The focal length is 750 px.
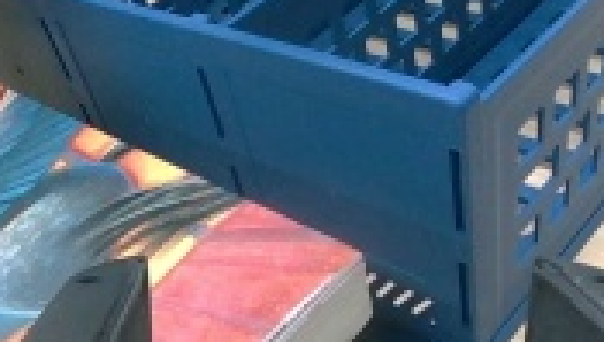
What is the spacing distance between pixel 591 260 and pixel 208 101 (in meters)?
0.13

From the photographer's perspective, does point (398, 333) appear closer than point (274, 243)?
No

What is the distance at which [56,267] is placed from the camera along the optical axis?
175 millimetres

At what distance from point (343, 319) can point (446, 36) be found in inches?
7.07

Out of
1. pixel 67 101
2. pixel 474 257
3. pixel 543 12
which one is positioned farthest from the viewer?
pixel 543 12

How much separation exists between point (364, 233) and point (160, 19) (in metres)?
0.08

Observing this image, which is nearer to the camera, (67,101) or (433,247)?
(433,247)

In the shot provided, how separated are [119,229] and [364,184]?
6.3 cm

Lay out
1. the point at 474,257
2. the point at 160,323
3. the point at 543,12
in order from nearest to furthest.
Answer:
1. the point at 160,323
2. the point at 474,257
3. the point at 543,12

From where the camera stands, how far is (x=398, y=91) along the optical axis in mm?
165

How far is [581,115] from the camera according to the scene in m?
0.21

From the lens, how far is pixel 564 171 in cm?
21.5

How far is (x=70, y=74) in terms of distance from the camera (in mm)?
272

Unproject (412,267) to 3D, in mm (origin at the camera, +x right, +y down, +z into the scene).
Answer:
(30, 26, 201)

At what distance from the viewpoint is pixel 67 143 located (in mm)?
214

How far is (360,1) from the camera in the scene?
0.26 m

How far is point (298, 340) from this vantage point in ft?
0.48

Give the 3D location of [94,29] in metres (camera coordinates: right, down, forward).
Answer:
(-0.065, -0.044, 0.241)

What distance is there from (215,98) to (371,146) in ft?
0.18

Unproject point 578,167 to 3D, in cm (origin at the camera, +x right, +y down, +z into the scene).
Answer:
(7.9, 0.0, 22.0)

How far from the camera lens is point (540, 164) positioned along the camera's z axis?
209 millimetres

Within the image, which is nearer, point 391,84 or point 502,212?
point 391,84

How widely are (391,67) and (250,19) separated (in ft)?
0.25
